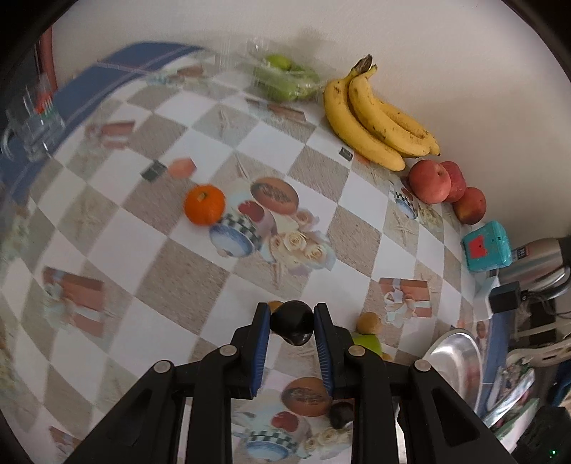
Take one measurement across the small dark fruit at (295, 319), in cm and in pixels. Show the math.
Physical size ≈ 2.4 cm
Edges: (282, 338), (306, 304)
Size in the image = sqrt((306 - 282)^2 + (338 - 304)^2) = 42 px
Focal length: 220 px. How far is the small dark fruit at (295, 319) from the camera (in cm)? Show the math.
Depth = focal length * physical size / size in the image = 220 * 2.4 / 42 = 12.6 cm
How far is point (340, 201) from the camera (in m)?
0.24
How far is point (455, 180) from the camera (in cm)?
29.7
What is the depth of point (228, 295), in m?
0.18
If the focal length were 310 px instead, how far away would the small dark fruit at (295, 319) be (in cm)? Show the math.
Depth = focal length * physical size / size in the image = 310 * 2.4 / 42 = 17.7 cm
